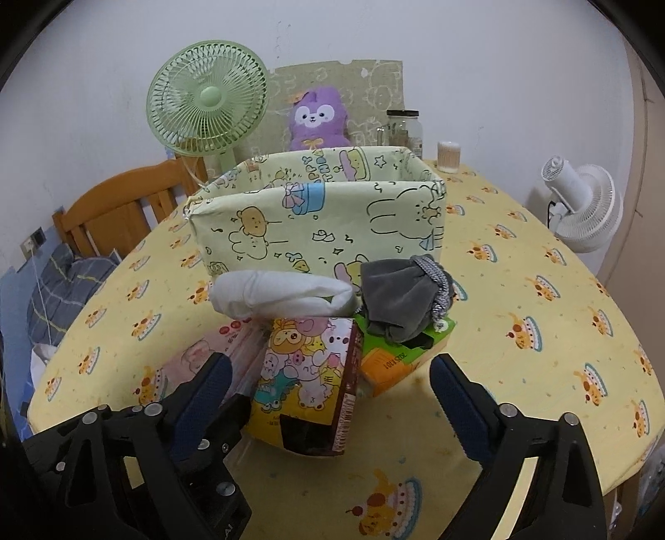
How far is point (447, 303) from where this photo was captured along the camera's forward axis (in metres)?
0.14

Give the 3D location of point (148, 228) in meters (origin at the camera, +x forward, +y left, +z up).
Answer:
(0.738, 0.656, 0.203)

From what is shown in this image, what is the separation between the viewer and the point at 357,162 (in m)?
0.27

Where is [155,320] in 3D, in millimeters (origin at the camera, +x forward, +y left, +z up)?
(216, 179, -37)

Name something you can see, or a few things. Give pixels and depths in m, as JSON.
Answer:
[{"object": "cartoon box", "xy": [308, 374], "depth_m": 0.123}]

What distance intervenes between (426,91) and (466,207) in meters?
0.39

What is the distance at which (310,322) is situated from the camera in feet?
0.46

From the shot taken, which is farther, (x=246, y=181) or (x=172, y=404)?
(x=246, y=181)

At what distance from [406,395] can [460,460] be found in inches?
2.17

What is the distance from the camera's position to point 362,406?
0.466 feet

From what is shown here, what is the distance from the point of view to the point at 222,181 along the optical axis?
0.22m

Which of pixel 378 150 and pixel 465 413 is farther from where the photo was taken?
pixel 378 150

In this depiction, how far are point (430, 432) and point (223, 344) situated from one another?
0.506 ft

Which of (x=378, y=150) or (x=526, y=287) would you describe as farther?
(x=378, y=150)

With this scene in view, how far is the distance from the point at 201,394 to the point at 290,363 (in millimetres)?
53

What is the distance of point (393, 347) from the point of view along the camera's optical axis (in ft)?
0.47

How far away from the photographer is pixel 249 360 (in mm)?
142

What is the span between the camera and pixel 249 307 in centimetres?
14.3
